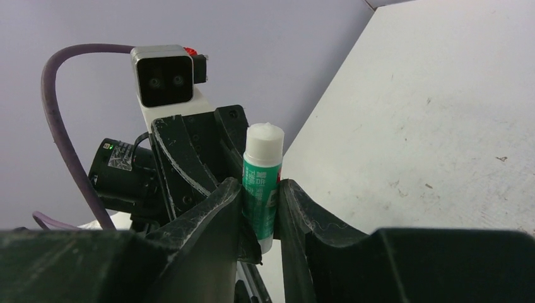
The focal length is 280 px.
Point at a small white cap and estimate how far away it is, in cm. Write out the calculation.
Location: (264, 143)
Endpoints: (262, 165), (266, 123)
Size in the image = √((266 − 262)² + (165 − 123)²) = 42 px
Actual size ≈ 2.0 cm
Distance = focal length × actual size / size in the image = 280 × 2.0 / 42 = 13.3 cm
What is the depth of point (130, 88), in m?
0.608
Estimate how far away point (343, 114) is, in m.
0.629
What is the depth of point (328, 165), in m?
0.595
